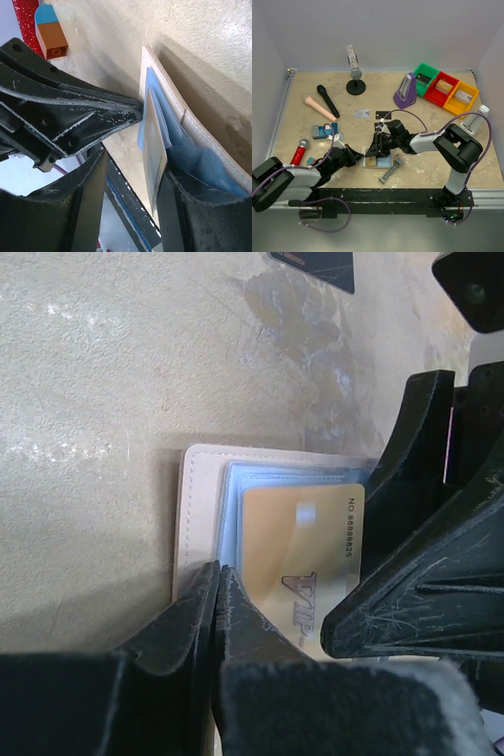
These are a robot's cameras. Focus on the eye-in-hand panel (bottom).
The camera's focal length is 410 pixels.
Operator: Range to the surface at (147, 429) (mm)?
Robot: Roughly 139 millimeters from the viewpoint.
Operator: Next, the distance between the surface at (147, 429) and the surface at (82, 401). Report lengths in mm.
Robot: The distance is about 24 millimeters.
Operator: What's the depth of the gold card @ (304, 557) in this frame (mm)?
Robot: It's roughly 163 millimeters from the lens.
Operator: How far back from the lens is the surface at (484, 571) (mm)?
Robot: 138 millimeters.
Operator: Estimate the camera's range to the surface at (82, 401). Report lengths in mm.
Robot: The surface at (82, 401) sits about 122 millimeters away.
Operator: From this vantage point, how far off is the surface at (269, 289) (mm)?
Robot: 188 millimeters from the camera.
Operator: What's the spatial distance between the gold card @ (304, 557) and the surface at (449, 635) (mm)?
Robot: I get 57 millimeters.
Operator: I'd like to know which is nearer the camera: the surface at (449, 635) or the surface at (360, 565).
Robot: Closer: the surface at (449, 635)
